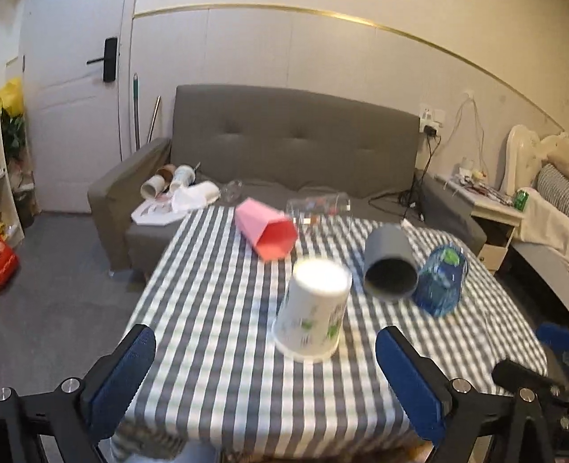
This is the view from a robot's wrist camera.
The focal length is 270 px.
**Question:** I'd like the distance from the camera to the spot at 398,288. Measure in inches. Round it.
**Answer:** 13

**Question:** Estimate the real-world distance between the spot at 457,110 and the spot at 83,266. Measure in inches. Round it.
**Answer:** 82

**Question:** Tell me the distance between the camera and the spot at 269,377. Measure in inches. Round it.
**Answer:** 9

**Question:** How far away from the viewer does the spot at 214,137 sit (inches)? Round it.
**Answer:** 45

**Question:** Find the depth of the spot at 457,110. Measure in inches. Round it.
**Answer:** 47

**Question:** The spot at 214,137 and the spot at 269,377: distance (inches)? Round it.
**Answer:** 44

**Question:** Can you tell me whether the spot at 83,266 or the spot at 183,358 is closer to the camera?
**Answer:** spot at 183,358

